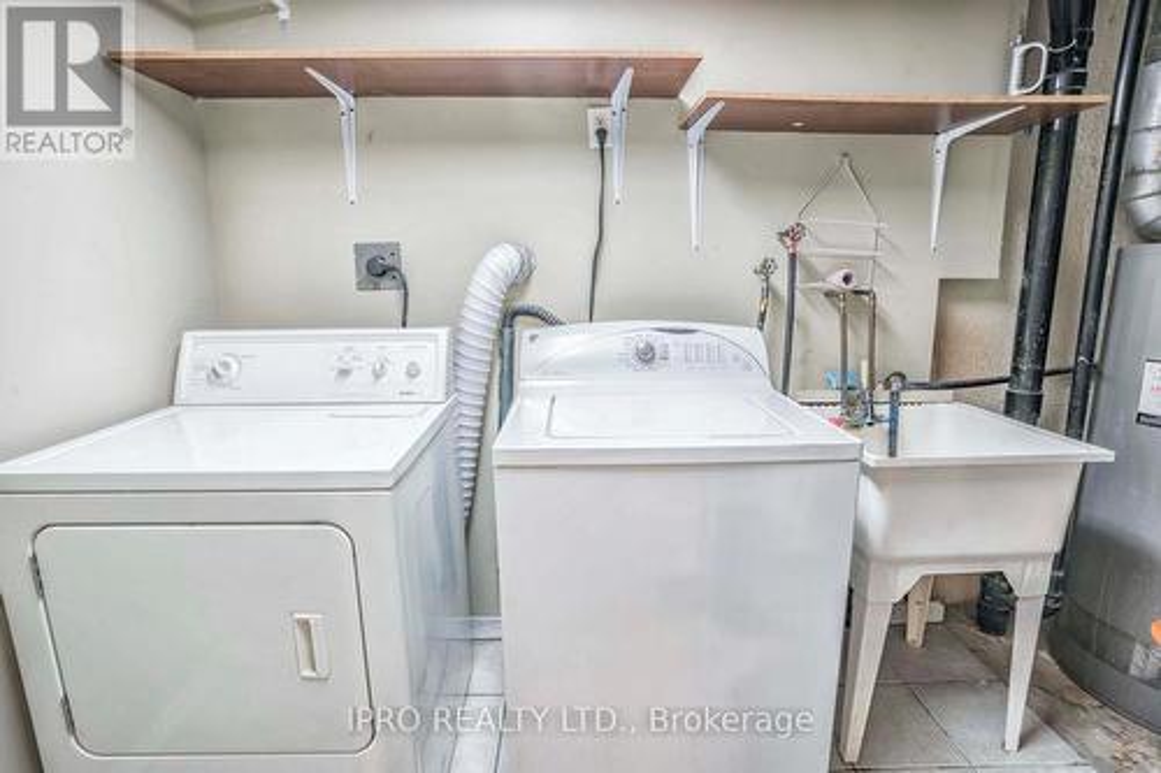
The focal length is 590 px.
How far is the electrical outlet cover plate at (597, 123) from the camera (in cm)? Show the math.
Endpoints: (594, 106), (596, 149)
Physical span: about 13.3 cm
Span in the image = sqrt((596 - 594)^2 + (149 - 106)^2) = 43 px
Distance = focal length * physical span / span in the image = 590 * 13.3 / 43 = 182.5 cm
